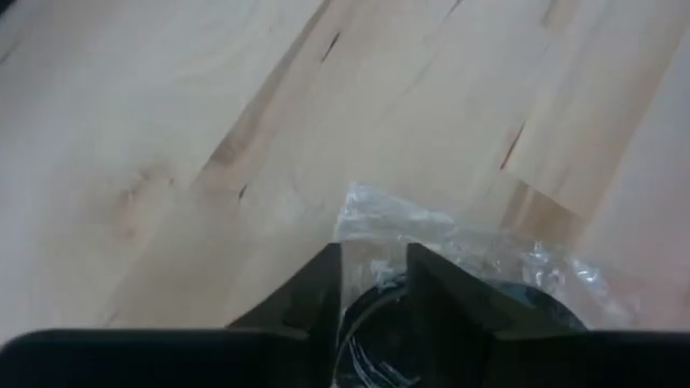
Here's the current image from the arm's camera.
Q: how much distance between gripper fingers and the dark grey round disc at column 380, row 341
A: 3.0 cm.
